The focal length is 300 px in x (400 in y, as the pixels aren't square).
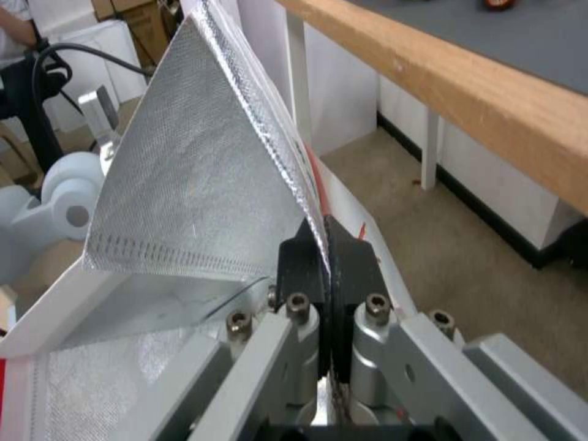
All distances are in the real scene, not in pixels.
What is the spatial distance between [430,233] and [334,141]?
63.4 cm

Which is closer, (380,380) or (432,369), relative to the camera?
(432,369)

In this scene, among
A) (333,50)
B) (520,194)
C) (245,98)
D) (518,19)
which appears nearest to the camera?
(245,98)

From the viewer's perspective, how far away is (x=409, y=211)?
1.178 meters

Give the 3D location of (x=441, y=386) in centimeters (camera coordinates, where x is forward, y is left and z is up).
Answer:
(6.6, -3.3, -2.7)

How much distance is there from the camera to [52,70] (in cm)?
183.8

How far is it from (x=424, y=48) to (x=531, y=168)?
12.0cm

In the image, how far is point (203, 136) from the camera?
0.487 ft

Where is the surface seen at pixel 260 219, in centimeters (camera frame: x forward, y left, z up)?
(18.4, 2.1, 0.1)

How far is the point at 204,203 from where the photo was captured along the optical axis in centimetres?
16.5

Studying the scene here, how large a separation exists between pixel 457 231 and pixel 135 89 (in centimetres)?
265.1

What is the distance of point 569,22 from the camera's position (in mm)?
206

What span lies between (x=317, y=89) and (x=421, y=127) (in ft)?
1.578

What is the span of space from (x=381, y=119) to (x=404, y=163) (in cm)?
29.3

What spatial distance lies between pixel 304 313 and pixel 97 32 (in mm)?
2959

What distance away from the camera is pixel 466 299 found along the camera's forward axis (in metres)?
0.904

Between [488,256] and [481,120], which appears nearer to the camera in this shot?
[481,120]

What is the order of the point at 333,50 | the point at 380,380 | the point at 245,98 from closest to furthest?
the point at 380,380 → the point at 245,98 → the point at 333,50

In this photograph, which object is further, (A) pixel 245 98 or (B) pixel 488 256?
(B) pixel 488 256

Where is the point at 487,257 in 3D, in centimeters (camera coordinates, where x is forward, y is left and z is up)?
(97.6, -63.9, -8.9)

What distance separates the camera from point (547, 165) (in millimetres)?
135

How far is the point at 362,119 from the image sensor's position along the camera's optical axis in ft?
5.057

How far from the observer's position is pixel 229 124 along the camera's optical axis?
0.496 ft
